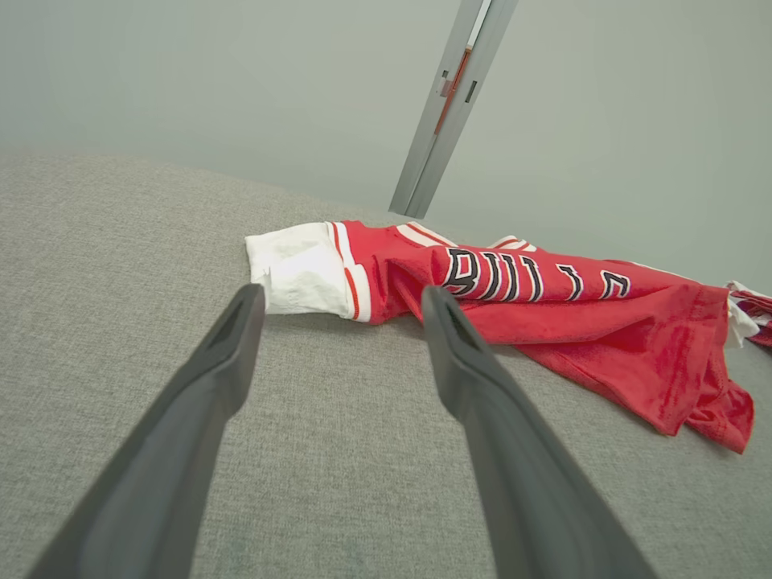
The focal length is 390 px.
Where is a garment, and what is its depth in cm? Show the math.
Location: (615, 322)
Endpoints: (247, 238), (726, 369)
Span in pixels = sqrt((726 - 247)^2 + (369 - 238)^2) = 497 px
True span ≈ 36.3 cm
Depth = focal length * true span / span in pixels = 390 * 36.3 / 497 = 28.5 cm
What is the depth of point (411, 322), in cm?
28.0
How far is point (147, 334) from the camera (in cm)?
21.9
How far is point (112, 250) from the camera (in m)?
0.27
